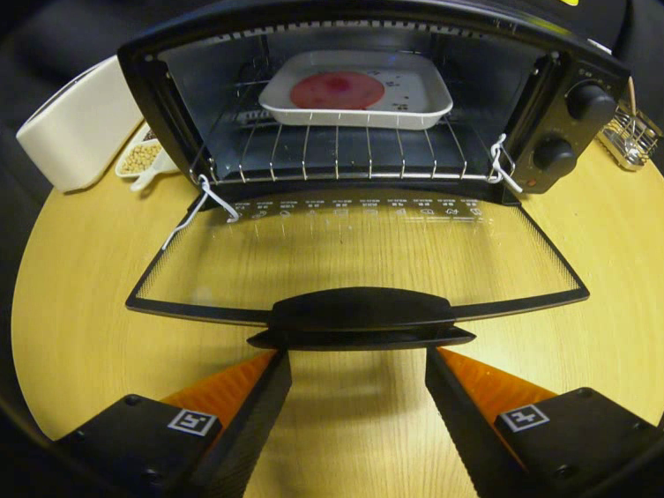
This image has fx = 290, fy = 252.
- i need the depth for point (511, 330)
(Unit: m) Leave out the unit.
= 0.182
- What's the range from the camera to point (303, 407), in m? Leave out the unit.
= 0.169
- Estimate the distance that separates point (361, 401) and point (404, 396). (Unit: m) Leave out the unit.
= 0.029
- How far from the camera would you say point (533, 174) is, in m? Leave out the unit.
= 0.202
- So how far away from us is point (248, 302) in this picture, in m? Leave out the unit.
= 0.208
- please estimate depth for point (404, 396)
(Unit: m) Leave out the unit.
= 0.168
- What depth would a depth sensor at the camera report for point (361, 401), in m? Leave out the unit.
= 0.168
- I'd like the distance from the camera to point (168, 64). (Unit: m) Leave out the unit.
= 0.135
